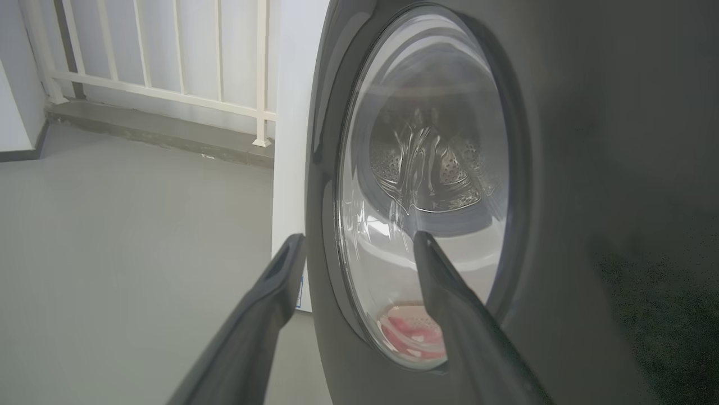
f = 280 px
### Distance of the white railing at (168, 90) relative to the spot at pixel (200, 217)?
About 60.4 cm, straight-line.

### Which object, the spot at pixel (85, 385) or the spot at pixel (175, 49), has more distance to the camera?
It's the spot at pixel (175, 49).

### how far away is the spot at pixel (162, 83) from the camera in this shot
It's 106.4 cm away.

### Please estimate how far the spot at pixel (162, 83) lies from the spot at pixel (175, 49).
It comes to 15.3 cm.

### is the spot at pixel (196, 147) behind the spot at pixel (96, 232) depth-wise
yes

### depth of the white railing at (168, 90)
107.4 cm or so.

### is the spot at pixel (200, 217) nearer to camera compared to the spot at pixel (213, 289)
no

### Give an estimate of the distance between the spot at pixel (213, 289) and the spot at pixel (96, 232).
I'd say 38.0 cm.

